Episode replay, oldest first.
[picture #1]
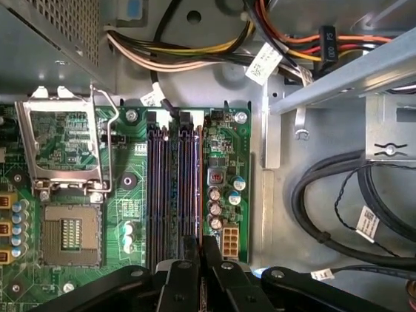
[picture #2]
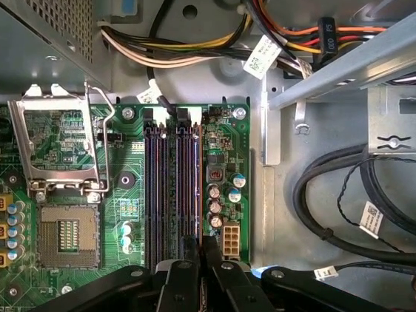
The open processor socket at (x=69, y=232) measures 3.9 cm across.
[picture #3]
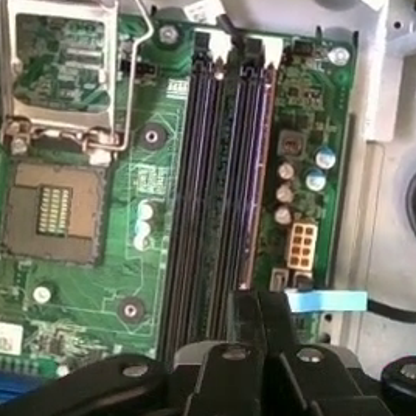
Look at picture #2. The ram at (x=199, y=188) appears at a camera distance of 18.2 cm.
